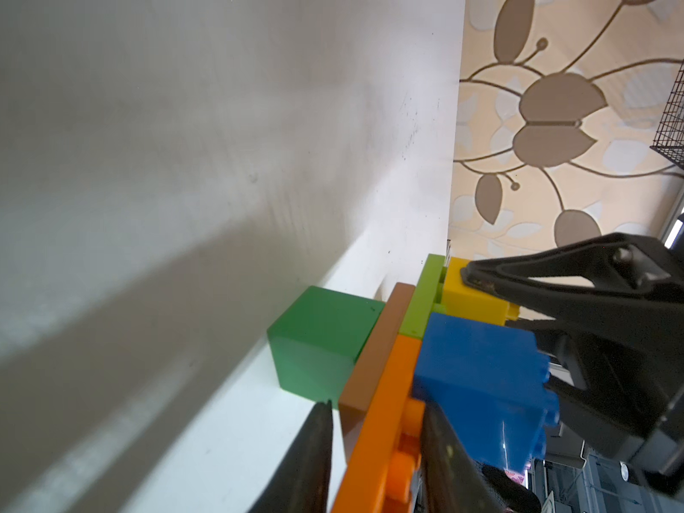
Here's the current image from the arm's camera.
From the camera's view, the space between the green cube at (322, 338) and the blue brick at (478, 377) lies on which side of the blue brick at (478, 377), left or right?
1. right
2. left
-> 2
Suppose a tracker confused the two and placed the green cube at (322, 338) at the blue brick at (478, 377)'s location. In the image, is its error toward the right or left?
1. right
2. left
-> 1
